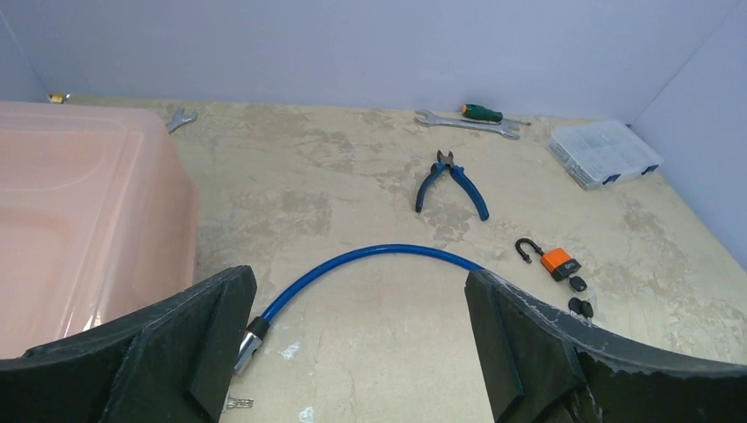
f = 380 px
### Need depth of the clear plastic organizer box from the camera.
Looks like 722 mm.

